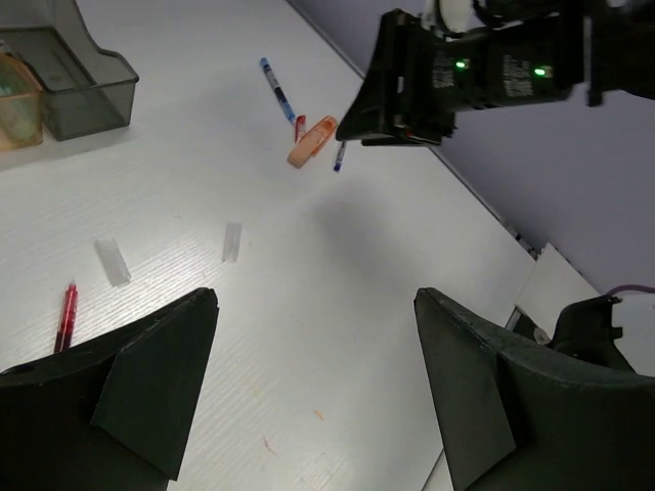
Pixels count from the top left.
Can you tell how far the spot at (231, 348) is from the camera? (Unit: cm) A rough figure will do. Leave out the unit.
35
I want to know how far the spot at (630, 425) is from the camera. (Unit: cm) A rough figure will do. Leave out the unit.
5
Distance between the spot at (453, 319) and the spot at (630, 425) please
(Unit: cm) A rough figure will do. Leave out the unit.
6
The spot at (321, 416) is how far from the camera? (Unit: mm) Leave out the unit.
361
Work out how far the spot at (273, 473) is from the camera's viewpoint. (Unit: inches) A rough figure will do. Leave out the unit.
13
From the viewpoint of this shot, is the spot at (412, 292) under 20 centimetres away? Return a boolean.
False
